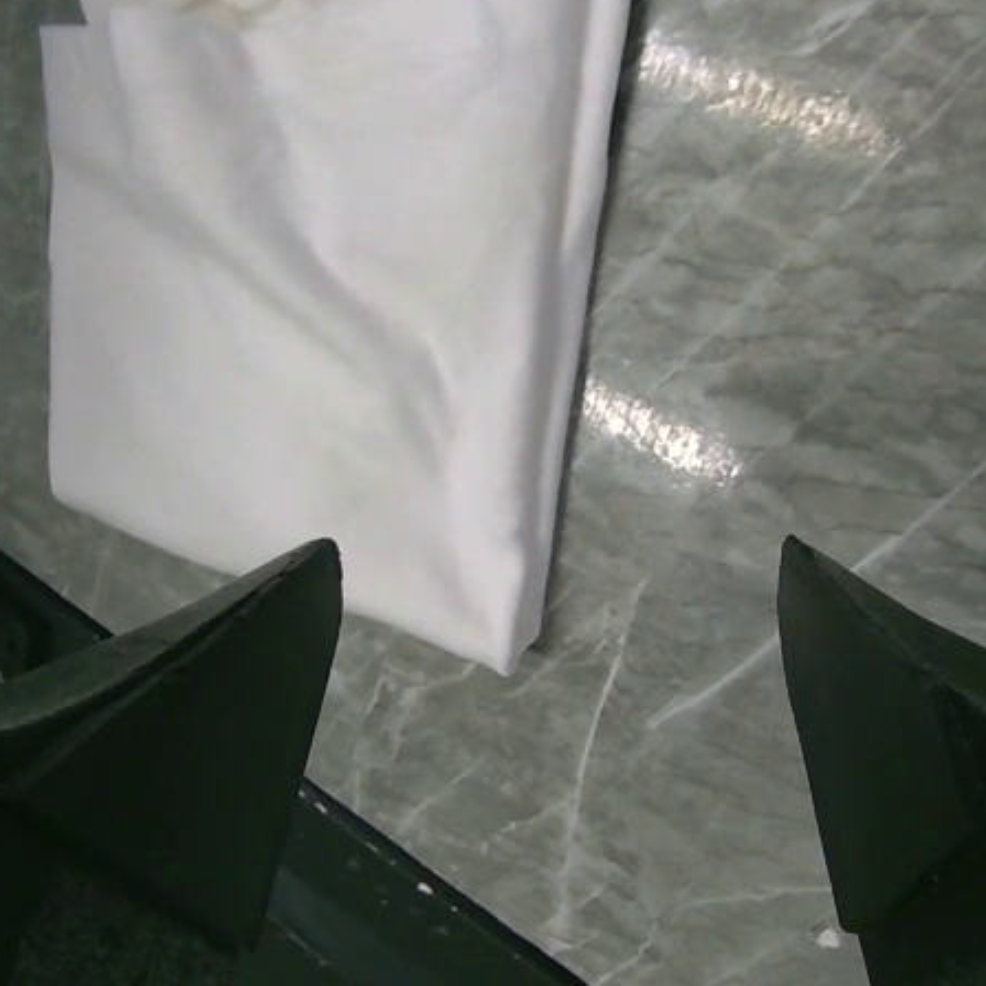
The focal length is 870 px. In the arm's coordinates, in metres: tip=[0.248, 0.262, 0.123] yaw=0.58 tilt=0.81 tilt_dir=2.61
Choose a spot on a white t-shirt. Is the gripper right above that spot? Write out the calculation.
White t-shirt: pixel (304, 285)
Where the gripper would land: (736, 462)
Offset right in the picture ≈ -0.128 m
Offset up in the picture ≈ 0.051 m
Picture right, in the arm's axes = (cos(yaw), sin(yaw)) = (cos(0.58), sin(0.58)) = (0.836, 0.548)
Picture up, in the arm's axes = (-sin(yaw), cos(yaw)) = (-0.548, 0.836)
Move = offset right * picture right + offset up * picture up = -0.128 * (0.836, 0.548) + 0.051 * (-0.548, 0.836) = (-0.135, -0.028) m
Goal = tip + move = (0.248, 0.262) + (-0.135, -0.028) = (0.113, 0.234) m
Distance to move = sqrt((-0.135)^2 + (-0.028)^2) = 0.138 m
Lined up (within 0.02 m)? 0.138 >= 0.02, so no
